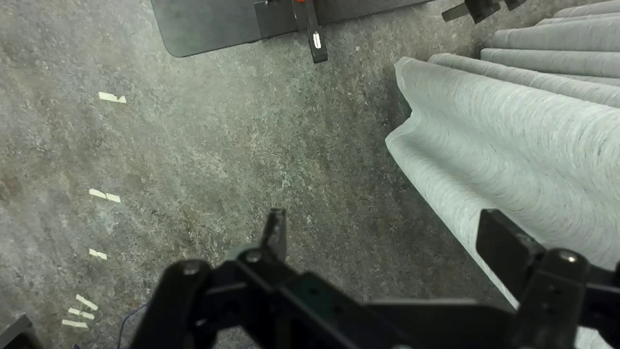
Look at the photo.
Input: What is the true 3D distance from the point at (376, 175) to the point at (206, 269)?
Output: 1.43 metres
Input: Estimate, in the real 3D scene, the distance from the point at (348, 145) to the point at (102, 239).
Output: 1.19 metres
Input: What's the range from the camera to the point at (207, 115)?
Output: 1.44 metres
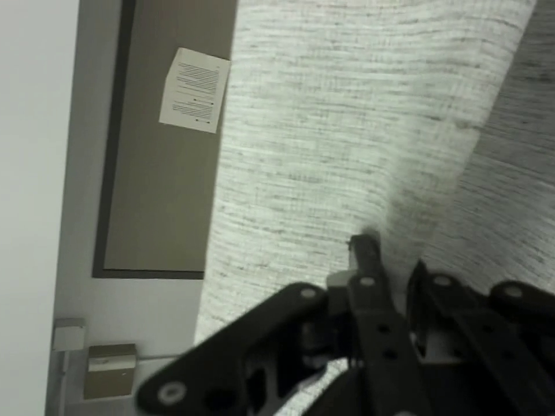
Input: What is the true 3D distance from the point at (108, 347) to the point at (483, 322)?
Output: 2.08 metres
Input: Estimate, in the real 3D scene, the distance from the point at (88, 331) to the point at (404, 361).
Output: 2.08 metres
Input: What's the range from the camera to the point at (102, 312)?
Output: 1.92 metres
